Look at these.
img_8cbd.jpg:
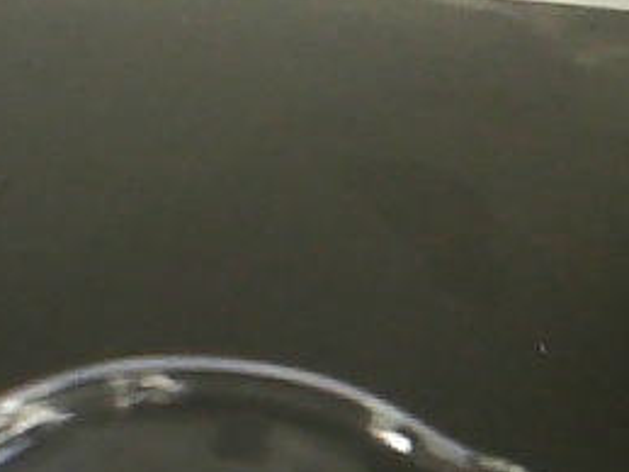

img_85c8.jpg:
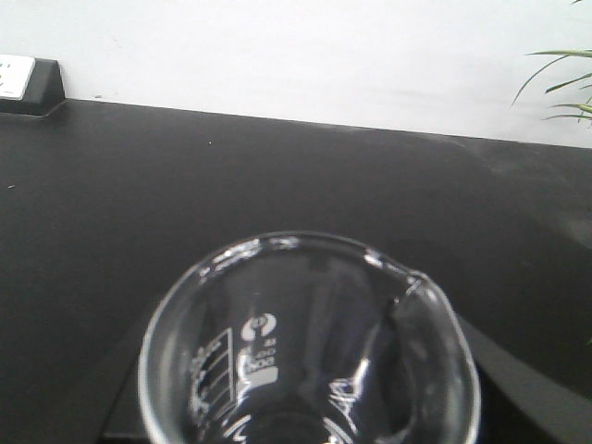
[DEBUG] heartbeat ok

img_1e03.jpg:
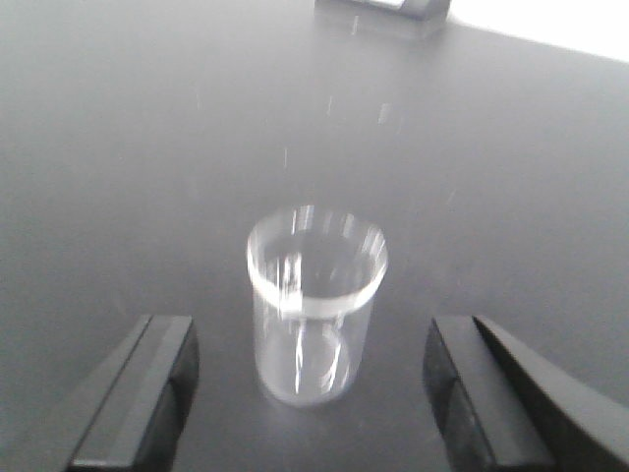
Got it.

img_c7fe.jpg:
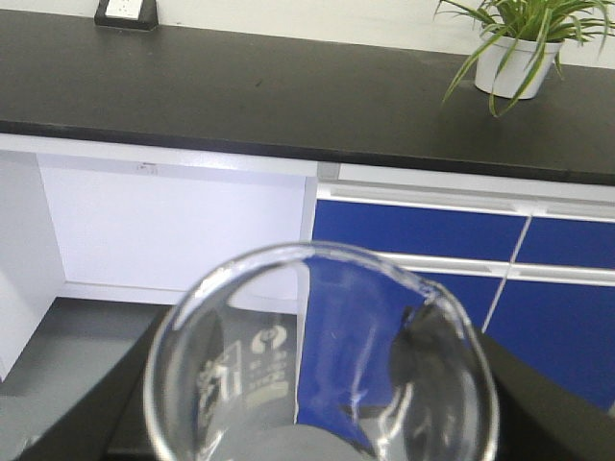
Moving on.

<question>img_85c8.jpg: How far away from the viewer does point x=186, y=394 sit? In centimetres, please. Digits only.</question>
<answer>9.6</answer>
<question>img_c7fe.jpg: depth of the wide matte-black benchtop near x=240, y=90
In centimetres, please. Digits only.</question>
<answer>98.9</answer>
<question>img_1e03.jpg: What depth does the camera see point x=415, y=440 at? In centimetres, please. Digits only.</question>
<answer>21.1</answer>
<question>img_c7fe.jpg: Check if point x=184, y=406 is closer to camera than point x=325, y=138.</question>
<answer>Yep.</answer>
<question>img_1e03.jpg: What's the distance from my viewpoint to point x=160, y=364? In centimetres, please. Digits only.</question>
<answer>9.2</answer>
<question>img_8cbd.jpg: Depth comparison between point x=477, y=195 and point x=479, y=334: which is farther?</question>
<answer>point x=477, y=195</answer>
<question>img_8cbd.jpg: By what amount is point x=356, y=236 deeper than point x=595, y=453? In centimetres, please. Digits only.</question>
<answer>13.9</answer>
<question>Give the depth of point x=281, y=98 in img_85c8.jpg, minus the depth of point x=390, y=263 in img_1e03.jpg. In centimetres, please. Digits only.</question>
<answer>55.1</answer>
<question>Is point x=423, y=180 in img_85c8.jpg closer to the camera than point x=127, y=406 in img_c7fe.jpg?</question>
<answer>Nope.</answer>
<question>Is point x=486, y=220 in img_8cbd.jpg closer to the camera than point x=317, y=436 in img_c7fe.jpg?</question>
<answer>Nope.</answer>
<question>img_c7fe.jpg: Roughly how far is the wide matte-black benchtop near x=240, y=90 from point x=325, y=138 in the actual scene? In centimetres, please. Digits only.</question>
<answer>26.0</answer>
